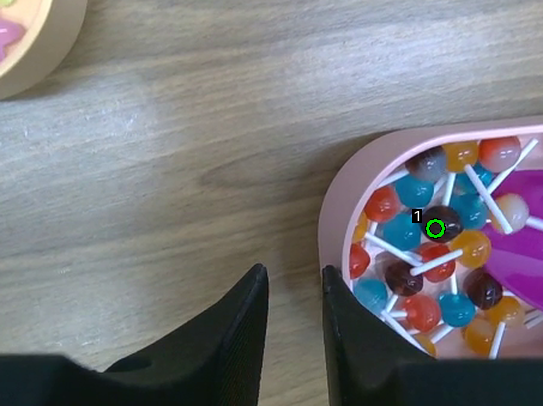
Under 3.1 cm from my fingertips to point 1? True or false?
False
